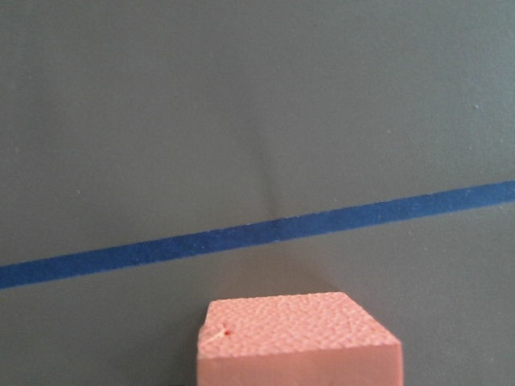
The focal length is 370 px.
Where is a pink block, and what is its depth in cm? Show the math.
Location: (314, 339)
Opposite edges: (199, 338), (397, 338)
Span in pixels = 397 - 199 = 198 px
Physical span ≈ 6.0 cm
Depth = focal length · physical span / span in pixels = 370 · 6.0 / 198 = 11.2 cm
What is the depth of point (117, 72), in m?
0.16
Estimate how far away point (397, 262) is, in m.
0.17
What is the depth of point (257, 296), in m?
0.16
